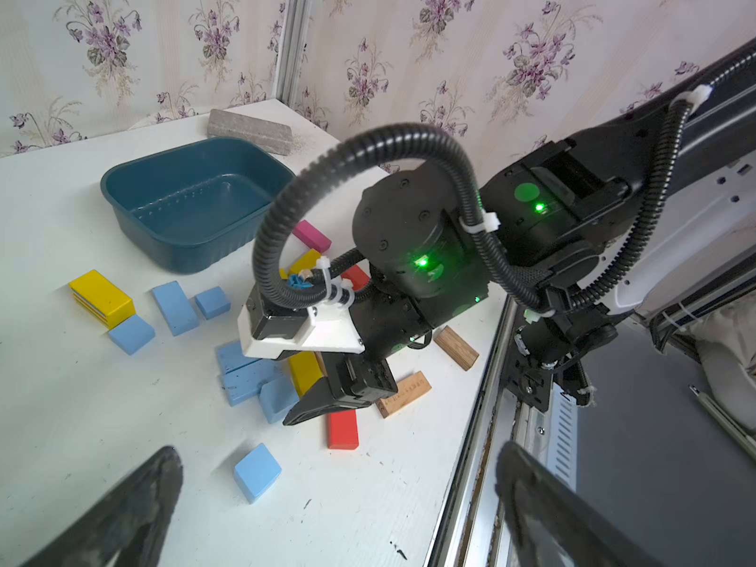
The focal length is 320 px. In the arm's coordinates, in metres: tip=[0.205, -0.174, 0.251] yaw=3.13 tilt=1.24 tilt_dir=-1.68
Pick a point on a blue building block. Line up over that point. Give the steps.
Blue building block: pixel (256, 471)
Spot straight below the gripper: (262, 552)
Error right in the image: about -0.016 m
Error up in the image: about 0.049 m
Image right, in the arm's axes = (cos(yaw), sin(yaw)) = (cos(3.13), sin(3.13)) = (-1.000, 0.012)
Image up, in the arm's axes = (-sin(yaw), cos(yaw)) = (-0.012, -1.000)
Move = error right * image right + error up * image up = -0.016 * (-1.000, 0.012) + 0.049 * (-0.012, -1.000) = (0.015, -0.049) m
Goal = tip + move = (0.205, -0.174) + (0.015, -0.049) = (0.220, -0.223) m
Distance to move = sqrt(0.015^2 + (-0.049)^2) = 0.051 m
Already lined up (within 0.02 m)? 0.051 >= 0.02, so no
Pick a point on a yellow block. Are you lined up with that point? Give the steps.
Yellow block: pixel (98, 296)
Spot straight below the gripper: (262, 552)
Error right in the image: about -0.201 m
Error up in the image: about 0.188 m
Image right, in the arm's axes = (cos(yaw), sin(yaw)) = (cos(3.13), sin(3.13)) = (-1.000, 0.012)
Image up, in the arm's axes = (-sin(yaw), cos(yaw)) = (-0.012, -1.000)
Move = error right * image right + error up * image up = -0.201 * (-1.000, 0.012) + 0.188 * (-0.012, -1.000) = (0.199, -0.190) m
Goal = tip + move = (0.205, -0.174) + (0.199, -0.190) = (0.404, -0.364) m
Distance to move = sqrt(0.199^2 + (-0.190)^2) = 0.275 m
Lined up (within 0.02 m)? 0.275 >= 0.02, so no
